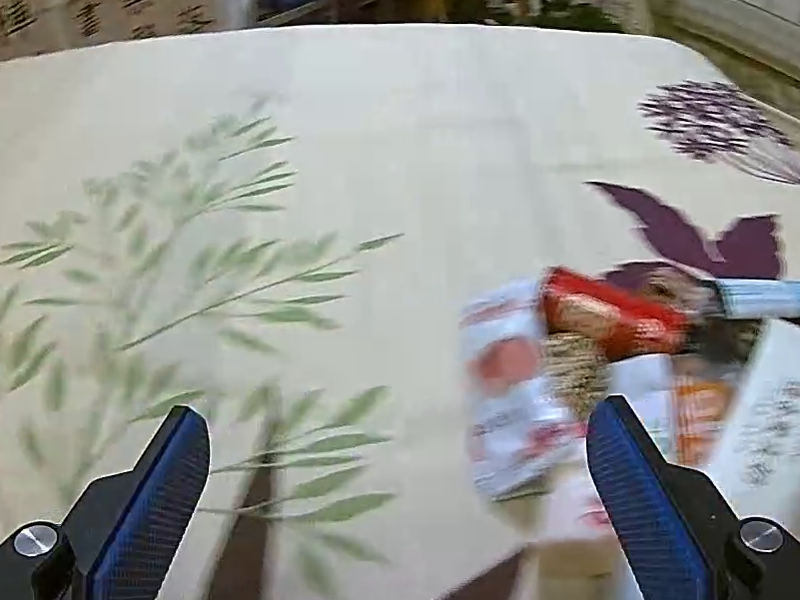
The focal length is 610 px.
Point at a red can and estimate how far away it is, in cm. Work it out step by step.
Location: (624, 323)
Opposite edges: (600, 350), (621, 290)
Size in the image = √((621 - 600)² + (350 - 290)²) = 64 px
Actual size ≈ 2.1 cm
Distance from the camera = focal length · actual size / size in the image = 610 · 2.1 / 64 = 20.0 cm
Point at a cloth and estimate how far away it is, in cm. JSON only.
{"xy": [236, 224], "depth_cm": 25.6}
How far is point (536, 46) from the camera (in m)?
0.410
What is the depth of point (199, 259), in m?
0.238
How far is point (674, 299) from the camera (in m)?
0.211
